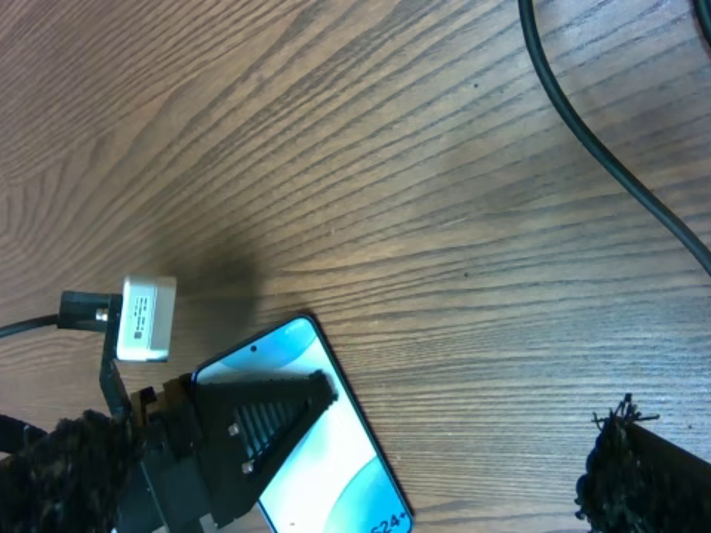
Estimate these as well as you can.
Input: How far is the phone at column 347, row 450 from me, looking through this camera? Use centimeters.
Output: 29.3 centimeters
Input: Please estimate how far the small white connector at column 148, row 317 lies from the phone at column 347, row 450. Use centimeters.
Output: 14.5 centimeters
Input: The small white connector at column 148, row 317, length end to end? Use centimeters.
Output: 3.8 centimeters
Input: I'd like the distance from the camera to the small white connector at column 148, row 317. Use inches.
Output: 8.8 inches
